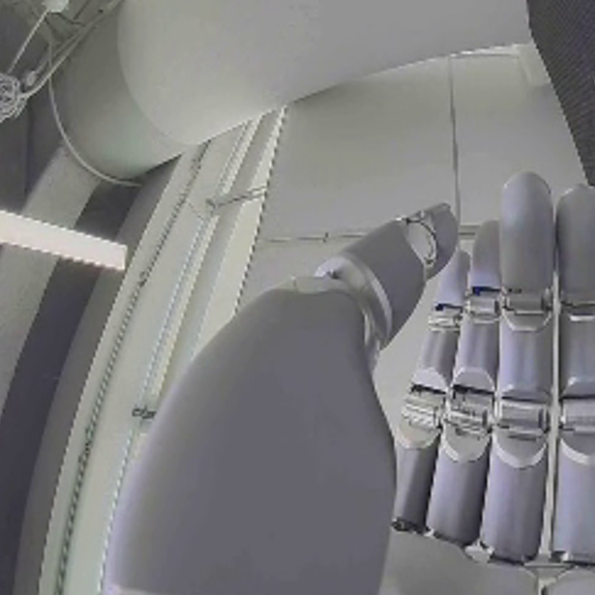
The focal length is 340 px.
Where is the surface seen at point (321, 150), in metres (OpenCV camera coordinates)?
(0.091, -0.494, 1.362)

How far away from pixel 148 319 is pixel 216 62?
1.071m

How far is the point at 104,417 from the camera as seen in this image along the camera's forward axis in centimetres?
152.7

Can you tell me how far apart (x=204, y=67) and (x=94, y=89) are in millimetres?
695

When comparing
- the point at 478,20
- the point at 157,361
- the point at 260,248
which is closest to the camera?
the point at 478,20

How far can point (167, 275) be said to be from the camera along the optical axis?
70.47 inches

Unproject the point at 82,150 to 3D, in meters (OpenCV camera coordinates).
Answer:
(-1.254, -0.684, 1.702)

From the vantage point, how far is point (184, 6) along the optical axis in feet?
3.422

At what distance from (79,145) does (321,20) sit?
149.9 cm

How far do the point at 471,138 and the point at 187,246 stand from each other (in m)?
1.497

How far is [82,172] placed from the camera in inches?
67.92

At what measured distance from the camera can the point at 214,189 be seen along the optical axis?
1972 mm

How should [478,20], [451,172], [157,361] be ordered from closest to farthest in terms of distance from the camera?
[478,20]
[451,172]
[157,361]

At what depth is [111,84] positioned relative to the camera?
54.73 inches

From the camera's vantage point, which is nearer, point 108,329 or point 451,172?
point 451,172

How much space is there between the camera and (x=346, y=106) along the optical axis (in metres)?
1.399

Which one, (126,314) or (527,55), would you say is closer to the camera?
(527,55)

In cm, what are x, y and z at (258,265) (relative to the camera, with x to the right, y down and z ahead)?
(-15.3, -9.9, 130.3)

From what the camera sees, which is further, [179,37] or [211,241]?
[211,241]

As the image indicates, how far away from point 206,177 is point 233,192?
197mm

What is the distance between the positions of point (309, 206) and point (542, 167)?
0.843 meters

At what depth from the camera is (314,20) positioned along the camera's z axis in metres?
0.959

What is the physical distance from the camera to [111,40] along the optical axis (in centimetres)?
125.1
